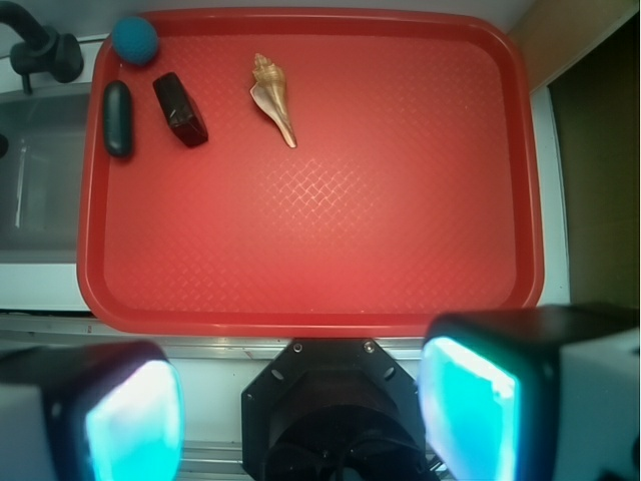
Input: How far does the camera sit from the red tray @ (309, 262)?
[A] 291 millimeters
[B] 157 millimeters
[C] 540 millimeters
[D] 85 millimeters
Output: A
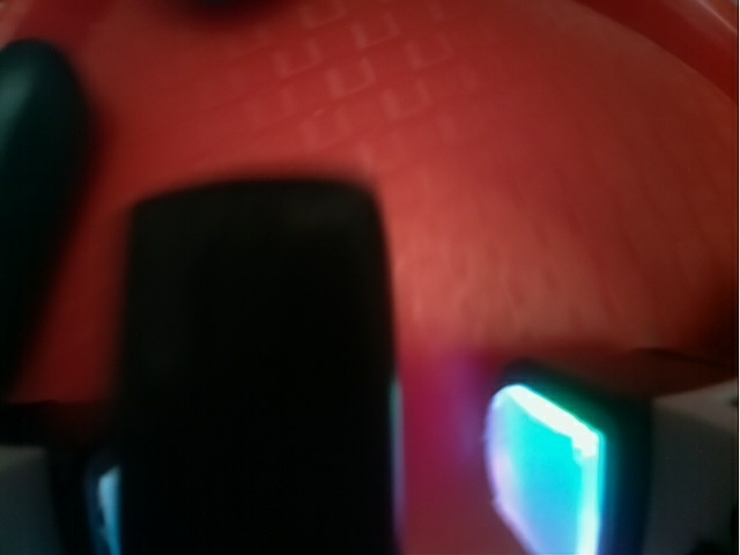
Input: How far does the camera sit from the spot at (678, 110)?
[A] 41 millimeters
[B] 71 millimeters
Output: B
